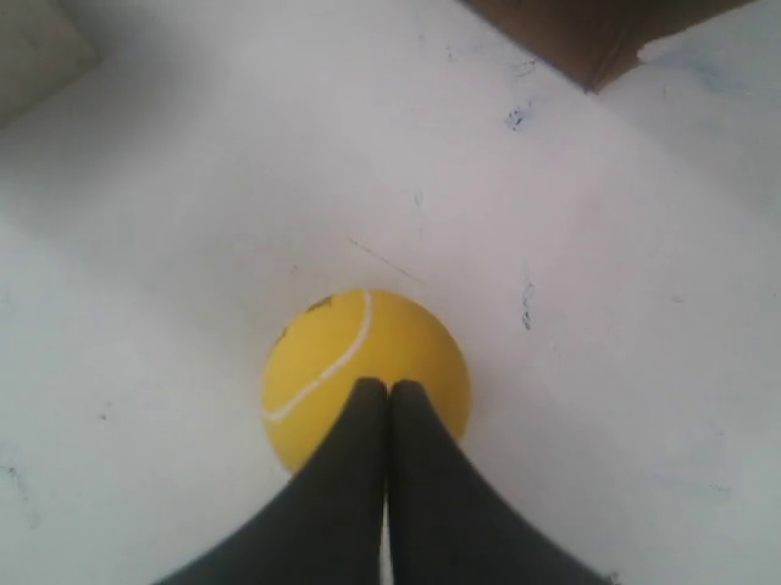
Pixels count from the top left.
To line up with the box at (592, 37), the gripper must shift right.
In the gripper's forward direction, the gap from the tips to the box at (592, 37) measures twelve centimetres.
